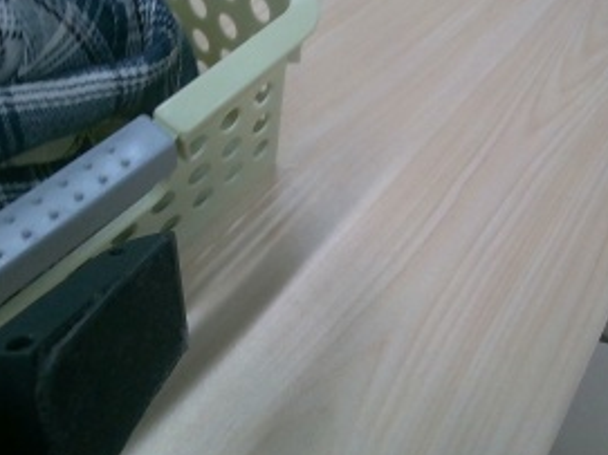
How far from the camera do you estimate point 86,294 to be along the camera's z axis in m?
0.070

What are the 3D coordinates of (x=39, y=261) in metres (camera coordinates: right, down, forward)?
(-0.054, 0.007, 0.108)

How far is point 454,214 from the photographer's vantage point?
0.212 meters

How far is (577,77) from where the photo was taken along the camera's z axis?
10.33 inches

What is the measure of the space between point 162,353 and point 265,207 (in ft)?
0.413

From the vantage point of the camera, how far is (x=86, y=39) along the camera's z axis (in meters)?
0.125

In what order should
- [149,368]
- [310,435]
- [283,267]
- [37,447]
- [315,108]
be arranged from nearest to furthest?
1. [37,447]
2. [149,368]
3. [310,435]
4. [283,267]
5. [315,108]

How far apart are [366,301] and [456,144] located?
0.311 feet

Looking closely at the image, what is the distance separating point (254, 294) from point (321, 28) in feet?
0.511

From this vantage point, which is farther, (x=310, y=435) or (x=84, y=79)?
(x=310, y=435)

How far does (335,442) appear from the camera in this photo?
165mm

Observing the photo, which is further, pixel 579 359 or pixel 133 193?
pixel 579 359

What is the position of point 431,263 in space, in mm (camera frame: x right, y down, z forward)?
(54, 15, 199)

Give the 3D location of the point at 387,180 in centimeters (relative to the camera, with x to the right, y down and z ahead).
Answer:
(3.8, -2.1, 21.7)

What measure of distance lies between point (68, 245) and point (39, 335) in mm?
55

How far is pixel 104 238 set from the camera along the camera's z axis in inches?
5.32

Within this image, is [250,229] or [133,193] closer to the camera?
[133,193]

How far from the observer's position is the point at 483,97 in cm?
24.8

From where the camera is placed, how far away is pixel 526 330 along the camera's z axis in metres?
0.187

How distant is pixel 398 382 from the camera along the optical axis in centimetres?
17.5

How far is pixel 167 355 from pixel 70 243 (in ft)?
0.138

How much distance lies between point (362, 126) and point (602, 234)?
0.406 ft

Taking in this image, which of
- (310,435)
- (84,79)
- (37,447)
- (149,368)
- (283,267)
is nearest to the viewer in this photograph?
(37,447)
